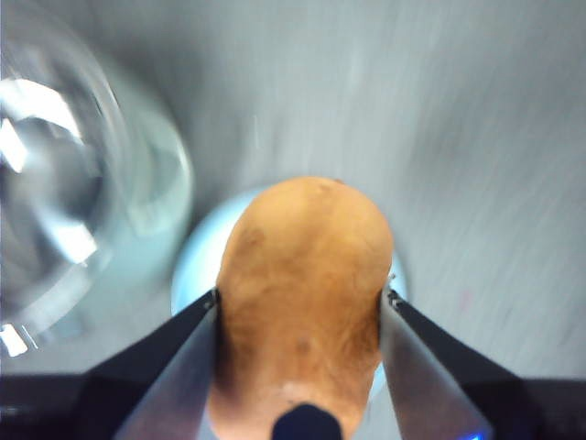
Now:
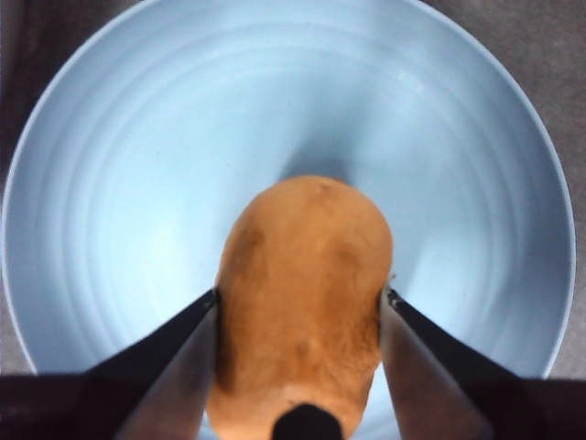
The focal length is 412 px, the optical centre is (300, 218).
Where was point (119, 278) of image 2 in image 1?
hidden
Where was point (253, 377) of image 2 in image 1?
moved
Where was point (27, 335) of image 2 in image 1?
hidden
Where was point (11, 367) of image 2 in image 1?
hidden
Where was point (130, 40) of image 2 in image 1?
[231, 205]
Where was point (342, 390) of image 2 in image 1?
moved
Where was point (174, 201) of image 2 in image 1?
hidden
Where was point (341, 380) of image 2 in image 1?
moved
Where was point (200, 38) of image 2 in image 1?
hidden
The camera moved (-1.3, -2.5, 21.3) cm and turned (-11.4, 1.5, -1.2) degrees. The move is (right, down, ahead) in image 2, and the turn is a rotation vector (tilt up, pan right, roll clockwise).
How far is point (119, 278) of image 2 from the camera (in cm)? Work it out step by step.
Match in image 1: hidden, so can't triangulate
Estimated depth: about 16.8 cm
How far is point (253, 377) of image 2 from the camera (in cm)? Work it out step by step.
Match in image 1: it moved, so can't triangulate
Estimated depth: about 10.5 cm
